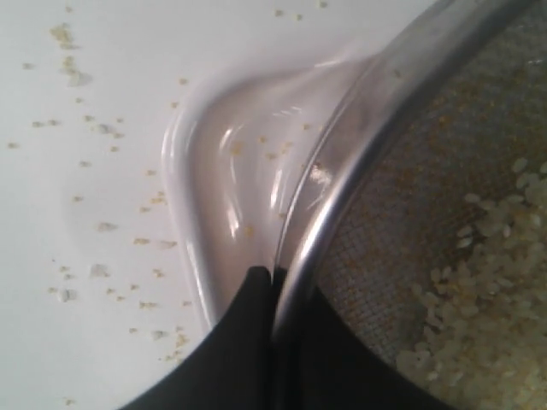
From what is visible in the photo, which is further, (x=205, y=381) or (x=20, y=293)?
(x=20, y=293)

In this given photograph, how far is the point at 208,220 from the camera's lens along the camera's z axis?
0.131 meters

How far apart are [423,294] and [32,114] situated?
5.04 inches

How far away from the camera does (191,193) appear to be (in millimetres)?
128

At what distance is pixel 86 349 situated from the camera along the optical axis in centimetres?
14.1

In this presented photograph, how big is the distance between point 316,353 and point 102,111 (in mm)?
89

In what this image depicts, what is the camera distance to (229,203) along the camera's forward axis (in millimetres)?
131

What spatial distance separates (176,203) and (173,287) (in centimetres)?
2.9

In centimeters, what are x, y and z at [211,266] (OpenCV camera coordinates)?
(-2.0, 2.6, 13.5)

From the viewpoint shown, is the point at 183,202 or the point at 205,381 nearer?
the point at 205,381

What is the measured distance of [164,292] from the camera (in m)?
0.139

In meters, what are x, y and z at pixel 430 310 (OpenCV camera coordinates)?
(0.050, 0.040, 0.135)

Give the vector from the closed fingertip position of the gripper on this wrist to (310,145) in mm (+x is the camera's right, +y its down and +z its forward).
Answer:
(10, -44, 9)

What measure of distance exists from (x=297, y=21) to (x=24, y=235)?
0.335ft

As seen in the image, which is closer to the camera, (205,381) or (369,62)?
(205,381)

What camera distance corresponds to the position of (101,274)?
5.29 inches

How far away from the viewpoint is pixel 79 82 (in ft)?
0.387

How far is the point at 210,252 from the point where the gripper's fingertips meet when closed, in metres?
0.028

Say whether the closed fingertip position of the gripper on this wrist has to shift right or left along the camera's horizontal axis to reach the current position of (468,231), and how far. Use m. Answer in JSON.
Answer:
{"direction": "right", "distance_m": 0.059}

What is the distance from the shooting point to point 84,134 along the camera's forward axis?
4.80 inches

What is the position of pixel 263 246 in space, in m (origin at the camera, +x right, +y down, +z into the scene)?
(-0.003, 0.020, 0.136)

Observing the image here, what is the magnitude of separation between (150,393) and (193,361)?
0.011m

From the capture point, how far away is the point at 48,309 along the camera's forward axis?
13.5cm

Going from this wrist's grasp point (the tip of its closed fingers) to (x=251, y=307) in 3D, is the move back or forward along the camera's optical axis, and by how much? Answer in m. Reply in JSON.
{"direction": "back", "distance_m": 0.028}
